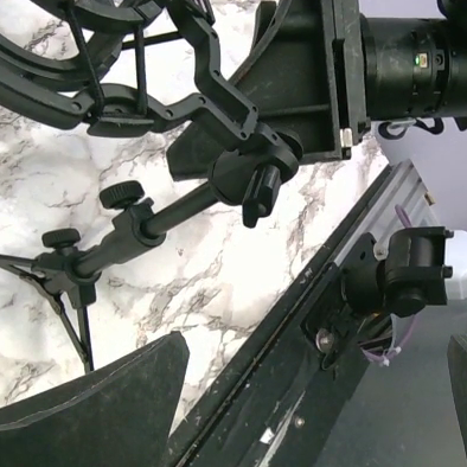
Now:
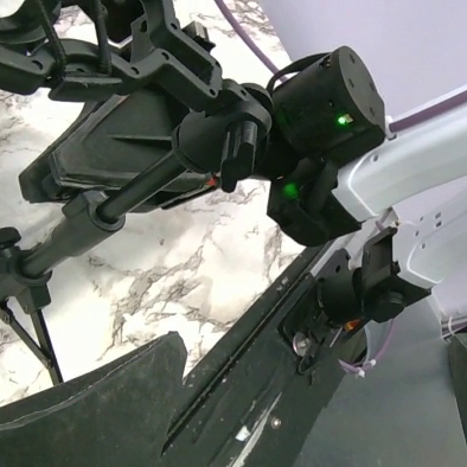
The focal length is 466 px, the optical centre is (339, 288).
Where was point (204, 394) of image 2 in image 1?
[228, 399]
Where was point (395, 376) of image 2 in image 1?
[421, 359]
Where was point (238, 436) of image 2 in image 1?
[263, 439]
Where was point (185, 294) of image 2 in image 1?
[206, 303]
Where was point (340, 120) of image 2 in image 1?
moved
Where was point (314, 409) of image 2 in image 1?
[338, 403]
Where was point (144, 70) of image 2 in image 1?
moved
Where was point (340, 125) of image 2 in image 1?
moved
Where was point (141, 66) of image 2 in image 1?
moved
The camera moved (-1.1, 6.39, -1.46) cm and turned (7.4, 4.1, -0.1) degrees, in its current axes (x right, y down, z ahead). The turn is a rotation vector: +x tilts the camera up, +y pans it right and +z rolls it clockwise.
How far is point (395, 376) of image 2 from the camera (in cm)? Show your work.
Same point in image 1: (421, 359)
Lens distortion: small
With the camera's turn undone = (421, 359) rotated by (-7.4, -4.1, 0.1) degrees = (389, 421)
Parallax in y = 421 − 376 = 45 px
Pixels from centre = 421 − 288 = 133 px
Depth = (focal length × move down − pixels from centre × move ahead) / parallax = (466 × 6.39 − 133 × (-1.46)) / 45 = (2977.74 − (-194.18)) / 45 = 3171.92 / 45 = 70.5 cm
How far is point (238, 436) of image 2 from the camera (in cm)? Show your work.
Same point in image 1: (263, 439)
Lens distortion: small
With the camera's turn undone = (263, 439) rotated by (-7.4, -4.1, 0.1) degrees = (223, 512)
Parallax in y = 512 − 436 = 76 px
Pixels from centre = 512 − 288 = 224 px
Depth = (focal length × move down − pixels from centre × move ahead) / parallax = (466 × 6.39 − 224 × (-1.46)) / 76 = (2977.74 − (-327.04)) / 76 = 3304.78 / 76 = 43.5 cm
